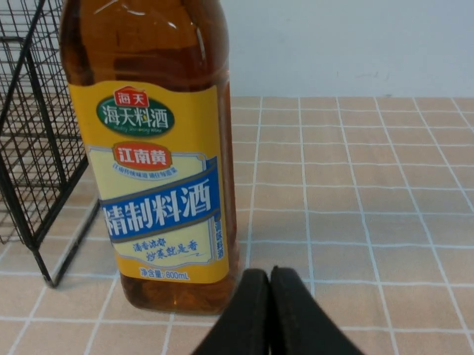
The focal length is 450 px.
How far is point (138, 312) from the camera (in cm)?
31.2
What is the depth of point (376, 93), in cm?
58.8
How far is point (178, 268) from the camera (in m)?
0.28
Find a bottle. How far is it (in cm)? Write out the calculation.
Location: (151, 162)
Opposite edges: (88, 159), (231, 152)
Span in pixels = √((231 - 88)² + (159 - 152)²) = 143 px
Real span ≈ 7.6 cm
Depth = focal length · real span / span in pixels = 450 · 7.6 / 143 = 23.9 cm
